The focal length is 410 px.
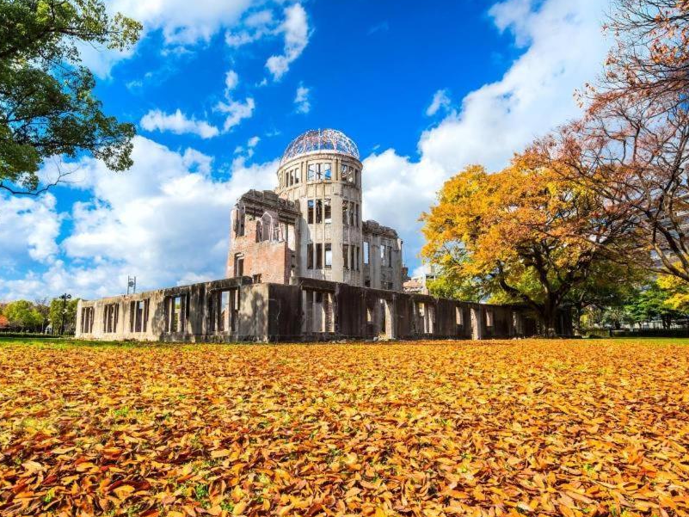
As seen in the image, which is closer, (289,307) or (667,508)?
(667,508)

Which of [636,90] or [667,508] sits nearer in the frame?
[667,508]

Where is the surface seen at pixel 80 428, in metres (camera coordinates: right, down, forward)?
(-2.60, 1.67, 3.87)

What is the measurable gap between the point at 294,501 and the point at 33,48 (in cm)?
1951

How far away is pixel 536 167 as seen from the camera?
21258mm

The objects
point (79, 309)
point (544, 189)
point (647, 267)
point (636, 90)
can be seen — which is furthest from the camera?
point (79, 309)

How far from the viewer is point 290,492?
9.66 feet

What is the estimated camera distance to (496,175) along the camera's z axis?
26830 mm

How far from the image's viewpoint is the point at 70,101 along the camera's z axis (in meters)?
16.7

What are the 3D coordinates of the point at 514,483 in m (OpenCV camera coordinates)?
(1.30, 1.73, 3.24)

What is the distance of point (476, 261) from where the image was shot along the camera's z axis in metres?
25.4

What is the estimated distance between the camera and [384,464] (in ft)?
11.5

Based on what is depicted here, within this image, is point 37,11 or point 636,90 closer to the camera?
point 636,90

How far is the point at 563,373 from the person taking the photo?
8078 mm

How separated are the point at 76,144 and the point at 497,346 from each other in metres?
19.1

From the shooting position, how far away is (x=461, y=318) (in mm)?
27003

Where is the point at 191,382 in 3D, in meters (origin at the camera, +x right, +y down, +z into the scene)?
(-2.38, 1.92, 6.22)

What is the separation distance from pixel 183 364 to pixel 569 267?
82.3ft

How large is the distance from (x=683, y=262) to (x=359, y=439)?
846 inches

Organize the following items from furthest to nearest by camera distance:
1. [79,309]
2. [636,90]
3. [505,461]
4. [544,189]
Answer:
1. [79,309]
2. [544,189]
3. [636,90]
4. [505,461]

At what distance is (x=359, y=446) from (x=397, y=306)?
59.8 ft

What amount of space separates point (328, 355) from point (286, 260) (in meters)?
15.0

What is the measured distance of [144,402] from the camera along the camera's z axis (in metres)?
4.90
